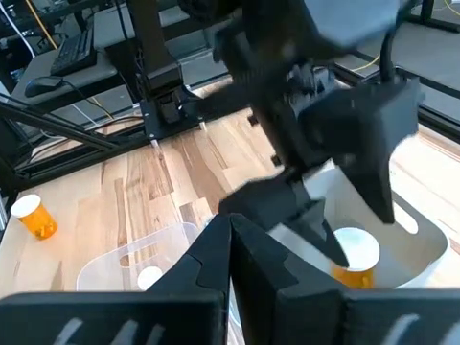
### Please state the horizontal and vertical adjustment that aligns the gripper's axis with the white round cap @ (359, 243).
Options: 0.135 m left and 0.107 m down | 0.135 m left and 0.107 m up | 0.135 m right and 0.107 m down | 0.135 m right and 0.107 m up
0.135 m right and 0.107 m down

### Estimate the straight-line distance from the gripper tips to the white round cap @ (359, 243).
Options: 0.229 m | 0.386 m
0.229 m

